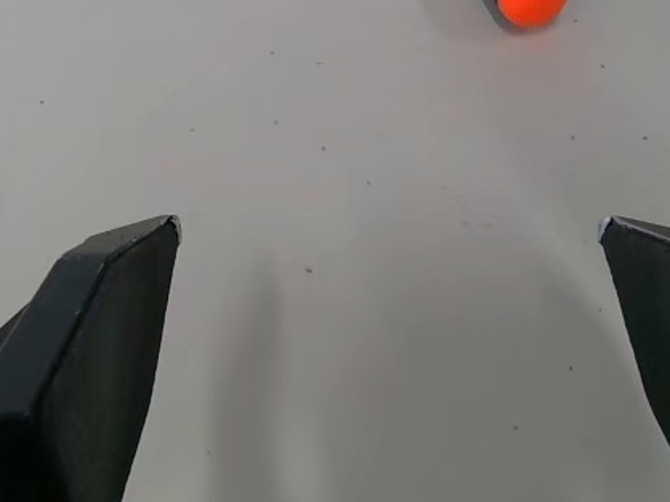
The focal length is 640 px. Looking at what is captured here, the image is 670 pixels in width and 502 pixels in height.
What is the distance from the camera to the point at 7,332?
0.232 ft

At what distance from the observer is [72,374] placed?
65mm

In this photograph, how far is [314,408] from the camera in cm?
14.6

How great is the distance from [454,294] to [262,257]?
1.95 inches

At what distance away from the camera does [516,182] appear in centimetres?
16.6

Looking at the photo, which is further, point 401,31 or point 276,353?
point 401,31

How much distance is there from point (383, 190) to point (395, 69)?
1.73 inches

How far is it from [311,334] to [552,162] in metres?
0.079

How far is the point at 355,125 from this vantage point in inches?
7.11

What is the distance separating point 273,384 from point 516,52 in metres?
0.121

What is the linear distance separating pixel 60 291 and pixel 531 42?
0.164 meters

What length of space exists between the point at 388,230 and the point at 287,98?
0.181 ft

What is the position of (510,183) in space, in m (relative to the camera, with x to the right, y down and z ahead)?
(0.046, -0.018, 0.166)

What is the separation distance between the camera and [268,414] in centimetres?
14.7

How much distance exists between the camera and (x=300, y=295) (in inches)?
6.24

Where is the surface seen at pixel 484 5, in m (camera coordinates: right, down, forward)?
(0.048, -0.079, 0.197)

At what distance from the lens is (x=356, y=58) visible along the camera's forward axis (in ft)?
0.634

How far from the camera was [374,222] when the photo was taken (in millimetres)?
166

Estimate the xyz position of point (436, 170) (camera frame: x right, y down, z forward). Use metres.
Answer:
(0.028, -0.022, 0.171)

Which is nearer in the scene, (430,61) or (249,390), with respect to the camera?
(249,390)
